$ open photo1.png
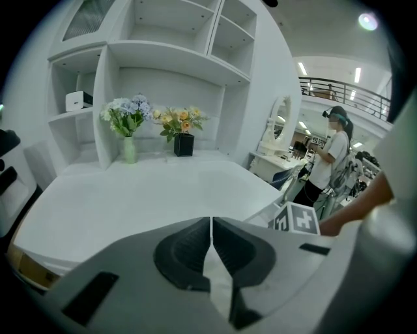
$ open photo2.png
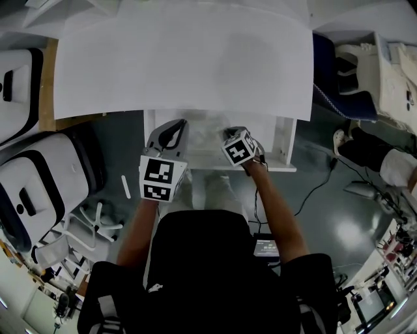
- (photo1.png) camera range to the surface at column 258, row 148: 112.8 cm.
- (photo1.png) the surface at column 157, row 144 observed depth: 57.8 cm.
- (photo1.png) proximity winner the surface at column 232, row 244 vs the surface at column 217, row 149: The surface at column 232, row 244.
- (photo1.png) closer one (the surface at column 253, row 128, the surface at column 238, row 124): The surface at column 238, row 124.
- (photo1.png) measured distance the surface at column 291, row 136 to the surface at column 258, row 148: 113.8 cm.
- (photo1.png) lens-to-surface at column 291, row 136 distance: 153.6 cm.
